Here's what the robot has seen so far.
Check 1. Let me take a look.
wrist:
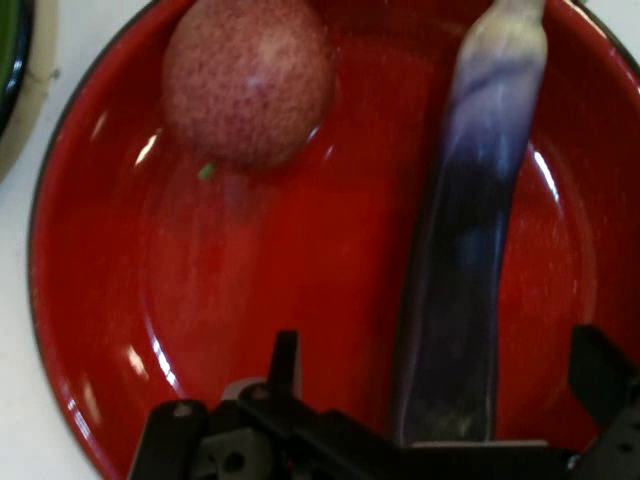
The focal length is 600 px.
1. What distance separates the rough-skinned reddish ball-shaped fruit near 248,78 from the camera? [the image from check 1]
The depth is 197 millimeters.
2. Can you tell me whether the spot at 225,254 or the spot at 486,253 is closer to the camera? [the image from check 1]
It's the spot at 486,253.
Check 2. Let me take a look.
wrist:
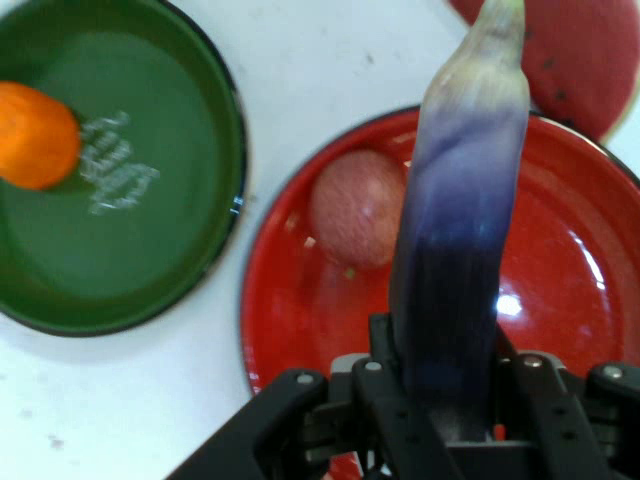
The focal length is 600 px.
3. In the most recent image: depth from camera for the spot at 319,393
133 millimeters from the camera.
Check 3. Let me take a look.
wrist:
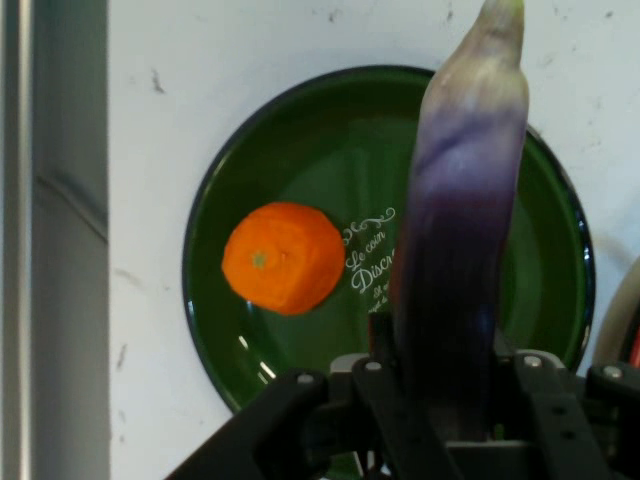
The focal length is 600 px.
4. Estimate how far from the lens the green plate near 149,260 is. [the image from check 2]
It's about 402 millimeters away.
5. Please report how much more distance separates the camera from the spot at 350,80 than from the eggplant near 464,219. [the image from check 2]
251 millimeters, approximately.
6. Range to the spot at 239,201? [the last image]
Its depth is about 369 millimeters.
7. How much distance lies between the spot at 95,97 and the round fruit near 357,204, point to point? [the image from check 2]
I get 212 millimeters.
